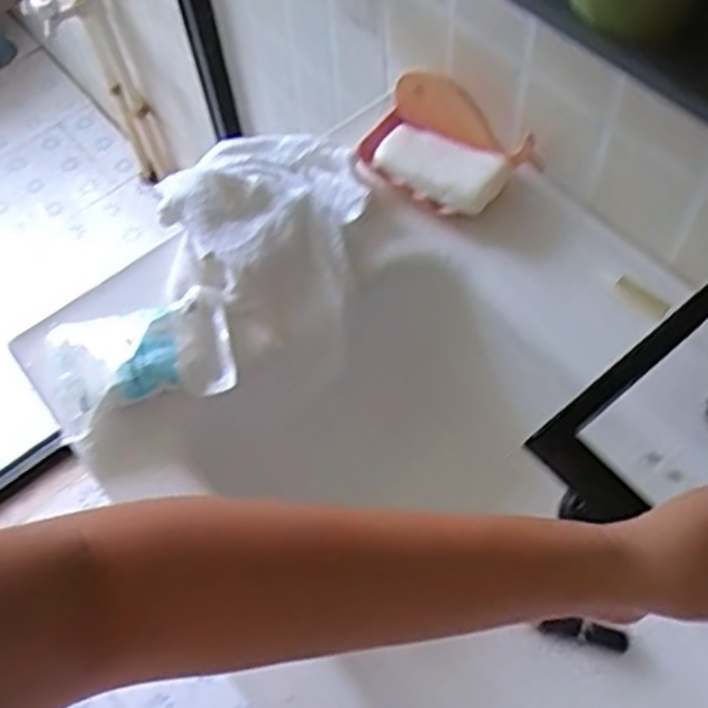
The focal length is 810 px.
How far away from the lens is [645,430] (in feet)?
2.13

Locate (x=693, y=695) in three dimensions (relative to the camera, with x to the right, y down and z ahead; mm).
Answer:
(265, 267, 648)

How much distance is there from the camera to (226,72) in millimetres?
1177

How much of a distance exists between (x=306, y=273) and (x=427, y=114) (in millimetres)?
184

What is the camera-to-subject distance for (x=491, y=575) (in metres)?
0.35

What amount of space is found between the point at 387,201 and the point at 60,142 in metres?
1.56

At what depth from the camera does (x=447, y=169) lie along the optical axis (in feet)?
2.34

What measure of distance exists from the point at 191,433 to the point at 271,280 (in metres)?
0.15

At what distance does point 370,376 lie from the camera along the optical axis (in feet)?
2.32

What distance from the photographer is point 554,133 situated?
0.67 meters

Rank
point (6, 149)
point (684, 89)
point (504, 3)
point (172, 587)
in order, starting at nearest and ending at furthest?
point (172, 587) → point (684, 89) → point (504, 3) → point (6, 149)

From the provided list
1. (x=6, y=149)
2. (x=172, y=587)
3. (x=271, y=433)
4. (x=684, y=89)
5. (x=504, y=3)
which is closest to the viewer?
(x=172, y=587)

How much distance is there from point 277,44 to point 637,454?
2.243 ft

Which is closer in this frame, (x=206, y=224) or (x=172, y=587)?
(x=172, y=587)

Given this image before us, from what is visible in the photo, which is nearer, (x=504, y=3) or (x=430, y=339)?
(x=504, y=3)

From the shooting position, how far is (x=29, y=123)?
202.9cm

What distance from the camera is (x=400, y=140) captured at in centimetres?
73.3

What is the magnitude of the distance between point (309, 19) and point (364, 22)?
4.78 inches

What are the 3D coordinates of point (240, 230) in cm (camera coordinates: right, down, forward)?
(-9.6, -10.5, 68.1)

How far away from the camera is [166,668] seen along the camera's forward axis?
0.33m

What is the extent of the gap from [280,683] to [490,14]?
53.6 cm

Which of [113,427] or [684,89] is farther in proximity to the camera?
[113,427]

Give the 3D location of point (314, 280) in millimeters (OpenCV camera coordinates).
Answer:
(-34, -64, 702)
